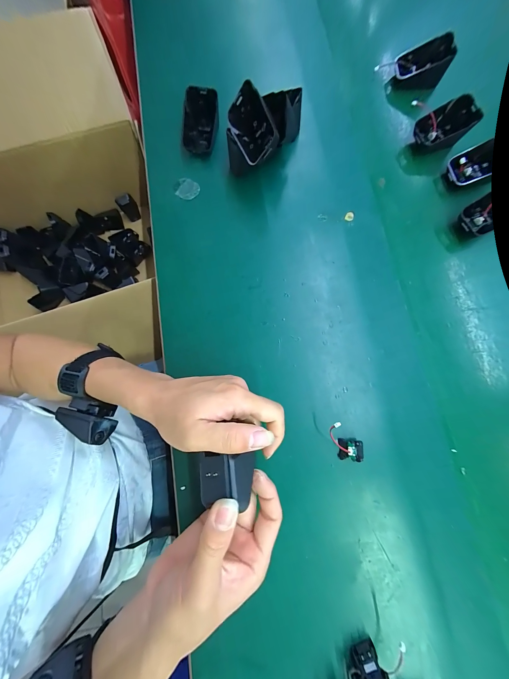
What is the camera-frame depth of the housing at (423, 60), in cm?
32.9
